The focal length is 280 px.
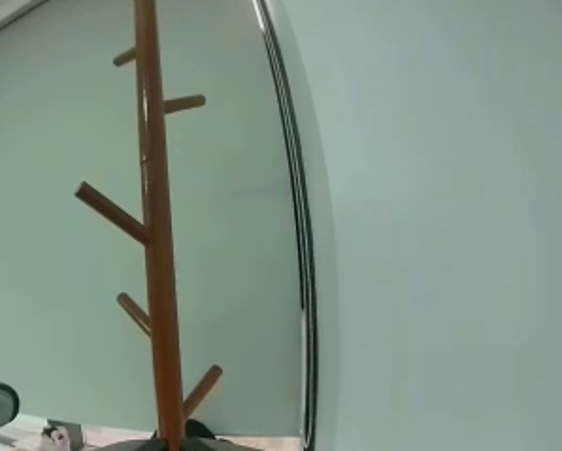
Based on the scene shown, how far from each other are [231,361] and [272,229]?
0.389 meters

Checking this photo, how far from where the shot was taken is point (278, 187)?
841mm

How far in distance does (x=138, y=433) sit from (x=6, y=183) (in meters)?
1.090

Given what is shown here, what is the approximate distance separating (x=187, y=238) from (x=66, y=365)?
60.4cm

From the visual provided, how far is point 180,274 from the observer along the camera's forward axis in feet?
2.529

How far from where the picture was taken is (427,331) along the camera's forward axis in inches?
21.33

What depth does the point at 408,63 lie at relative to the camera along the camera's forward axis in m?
0.664

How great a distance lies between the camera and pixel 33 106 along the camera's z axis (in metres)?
0.874

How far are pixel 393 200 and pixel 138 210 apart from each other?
2.210ft

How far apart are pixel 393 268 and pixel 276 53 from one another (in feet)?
2.465

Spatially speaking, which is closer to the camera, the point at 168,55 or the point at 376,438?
the point at 376,438

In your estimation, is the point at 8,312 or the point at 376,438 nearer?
the point at 376,438

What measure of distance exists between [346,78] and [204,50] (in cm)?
54.9

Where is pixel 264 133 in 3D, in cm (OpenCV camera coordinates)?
(-3.9, -27.4, 87.2)

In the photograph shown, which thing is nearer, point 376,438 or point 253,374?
point 376,438

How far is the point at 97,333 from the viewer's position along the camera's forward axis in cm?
71.3

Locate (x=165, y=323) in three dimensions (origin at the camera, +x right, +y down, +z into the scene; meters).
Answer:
(-0.118, 0.101, 0.269)

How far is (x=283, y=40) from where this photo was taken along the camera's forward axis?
847 millimetres

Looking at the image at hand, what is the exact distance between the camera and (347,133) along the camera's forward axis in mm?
613

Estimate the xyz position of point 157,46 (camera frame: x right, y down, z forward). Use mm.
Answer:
(-149, -256, 354)

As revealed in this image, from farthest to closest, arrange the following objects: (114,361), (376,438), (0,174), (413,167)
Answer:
(0,174) > (114,361) > (413,167) > (376,438)

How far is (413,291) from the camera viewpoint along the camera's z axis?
0.556m

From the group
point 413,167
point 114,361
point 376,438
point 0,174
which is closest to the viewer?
point 376,438
